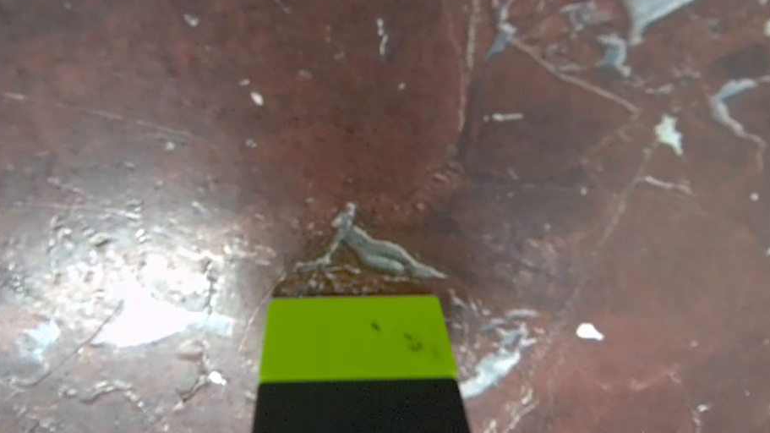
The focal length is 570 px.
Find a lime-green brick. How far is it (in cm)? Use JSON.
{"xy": [357, 340], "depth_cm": 9.7}
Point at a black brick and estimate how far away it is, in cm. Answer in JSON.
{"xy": [357, 416], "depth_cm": 8.4}
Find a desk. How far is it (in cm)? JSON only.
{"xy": [699, 100], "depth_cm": 9.8}
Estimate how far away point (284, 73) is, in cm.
9.2
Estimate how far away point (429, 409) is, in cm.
8.5
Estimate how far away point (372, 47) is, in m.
0.092
